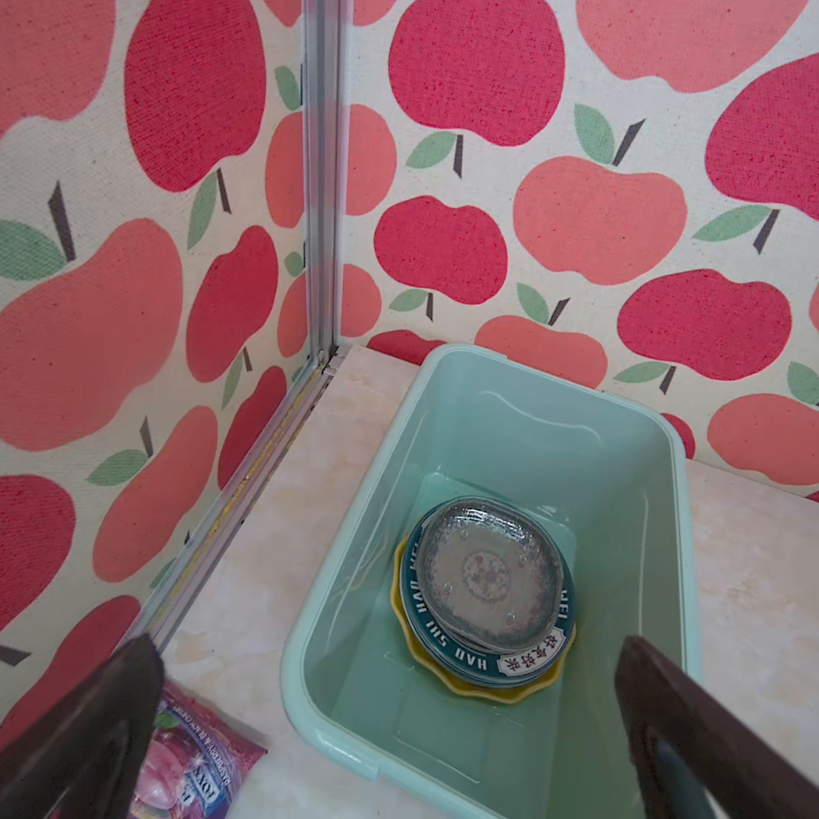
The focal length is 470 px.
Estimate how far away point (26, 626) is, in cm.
37.0
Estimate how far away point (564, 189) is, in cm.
54.5
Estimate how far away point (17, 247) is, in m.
0.273
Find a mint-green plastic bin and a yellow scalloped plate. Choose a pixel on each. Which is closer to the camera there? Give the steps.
Mint-green plastic bin: pixel (497, 428), depth ~ 54.5 cm
Yellow scalloped plate: pixel (497, 694), depth ~ 43.7 cm
Compare the depths: 43.7 < 54.5
Closer to the camera: yellow scalloped plate
